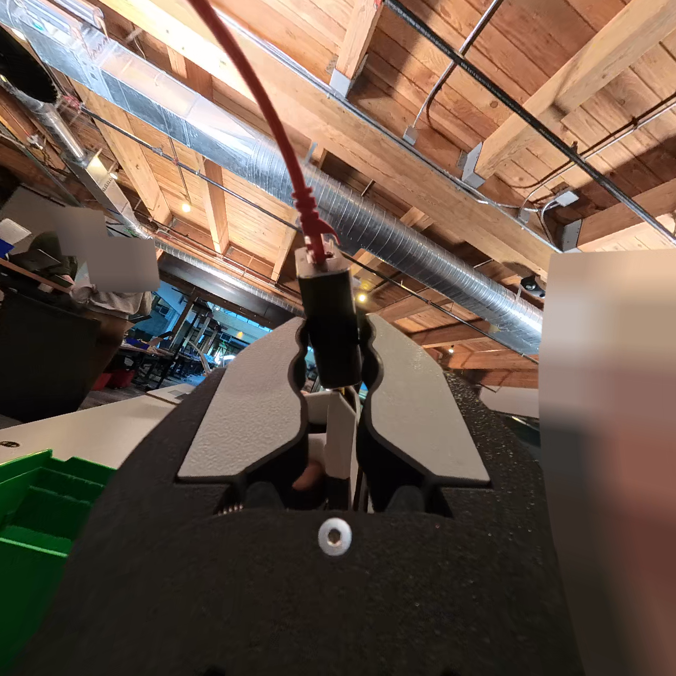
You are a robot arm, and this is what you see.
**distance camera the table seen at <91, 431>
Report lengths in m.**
0.892 meters

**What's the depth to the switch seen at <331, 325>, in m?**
0.123 meters

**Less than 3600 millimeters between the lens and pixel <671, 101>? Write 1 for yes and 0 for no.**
1

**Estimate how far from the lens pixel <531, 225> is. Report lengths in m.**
2.673 meters

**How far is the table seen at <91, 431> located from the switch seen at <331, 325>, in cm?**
113.0 centimeters

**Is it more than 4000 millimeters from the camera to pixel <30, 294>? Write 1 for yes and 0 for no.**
0

